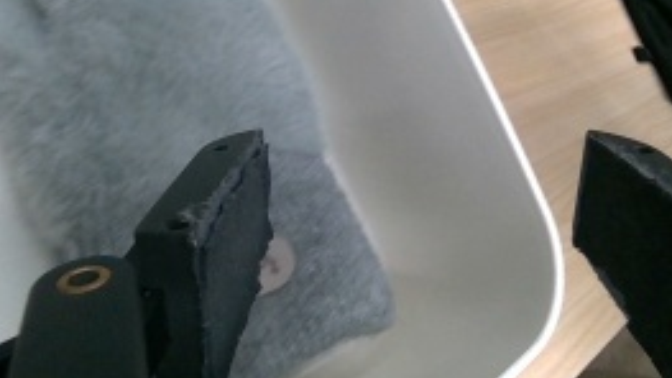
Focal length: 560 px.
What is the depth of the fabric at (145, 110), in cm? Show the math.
True span ~ 8.8 cm
Edges: (11, 169), (290, 47)
Apparent span = sqrt((290 - 11)**2 + (169 - 47)**2) = 305 px
Distance from the camera = focal length * true span / apparent span = 560 * 8.8 / 305 = 16.2 cm
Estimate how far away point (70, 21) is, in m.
0.162
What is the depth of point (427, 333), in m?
0.206
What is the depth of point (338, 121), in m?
0.246
